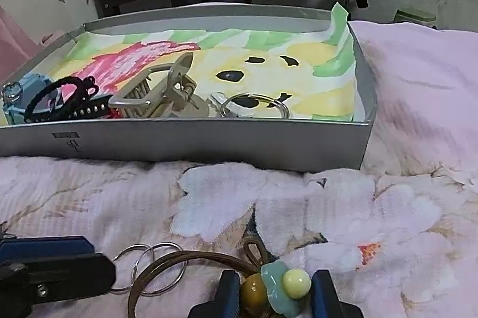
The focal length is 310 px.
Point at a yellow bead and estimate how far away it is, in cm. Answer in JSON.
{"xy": [297, 282], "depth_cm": 10.7}
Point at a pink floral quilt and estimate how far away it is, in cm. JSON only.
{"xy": [469, 215], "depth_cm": 13.0}
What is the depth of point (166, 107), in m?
0.173
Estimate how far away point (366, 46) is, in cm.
30.1
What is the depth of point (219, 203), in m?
0.144
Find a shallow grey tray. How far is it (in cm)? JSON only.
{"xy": [170, 143], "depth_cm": 15.8}
